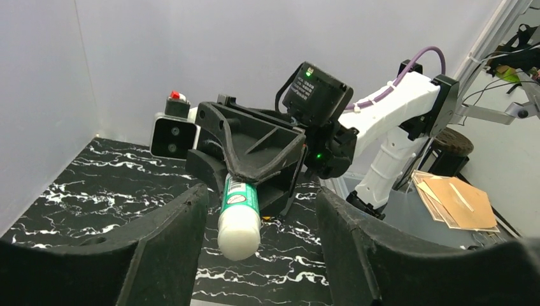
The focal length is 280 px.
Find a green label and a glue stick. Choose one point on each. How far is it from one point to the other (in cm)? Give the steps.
Green label: at (239, 191), depth: about 13.9 cm
Glue stick: at (239, 223), depth: about 11.1 cm
Gap in the image plane: about 1.0 cm
Depth gap = 13.9 - 11.1 = 2.8 cm
Total distance = sqrt(gap in the image plane^2 + depth gap^2) = sqrt(1.0^2 + 2.8^2) = 3.0 cm
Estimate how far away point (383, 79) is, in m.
0.775
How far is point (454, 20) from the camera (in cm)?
69.0
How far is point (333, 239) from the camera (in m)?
0.107
